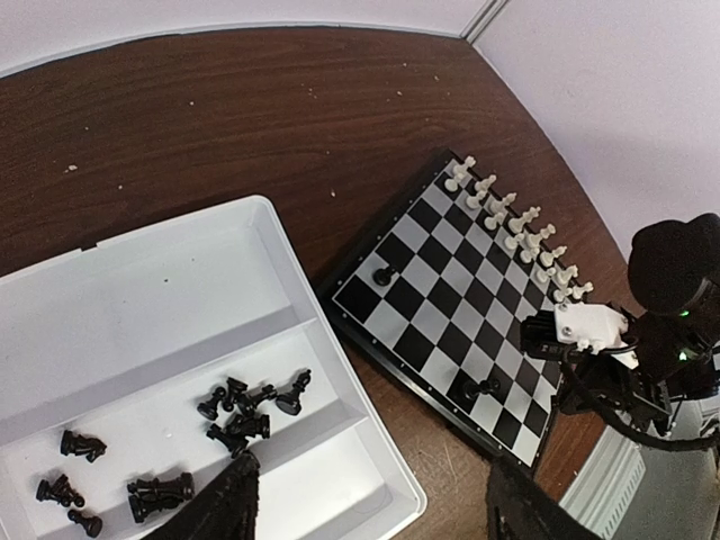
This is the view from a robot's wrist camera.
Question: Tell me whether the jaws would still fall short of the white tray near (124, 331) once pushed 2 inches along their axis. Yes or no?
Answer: Yes

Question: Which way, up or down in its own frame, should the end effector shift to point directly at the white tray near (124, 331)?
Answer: Down

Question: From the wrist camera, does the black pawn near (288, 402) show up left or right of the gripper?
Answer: Left

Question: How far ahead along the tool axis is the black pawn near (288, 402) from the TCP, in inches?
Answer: 5.2 inches

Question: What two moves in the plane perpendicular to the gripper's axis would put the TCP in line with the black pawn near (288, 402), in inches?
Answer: Left by 2.3 inches and down by 3.7 inches

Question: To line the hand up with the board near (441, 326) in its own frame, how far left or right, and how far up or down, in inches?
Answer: Right by 2.4 inches and down by 3.6 inches

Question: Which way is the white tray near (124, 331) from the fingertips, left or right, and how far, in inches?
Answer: Left by 7.0 inches

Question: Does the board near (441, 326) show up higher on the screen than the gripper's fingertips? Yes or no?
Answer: Yes

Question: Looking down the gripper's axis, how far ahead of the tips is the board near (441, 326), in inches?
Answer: 9.0 inches

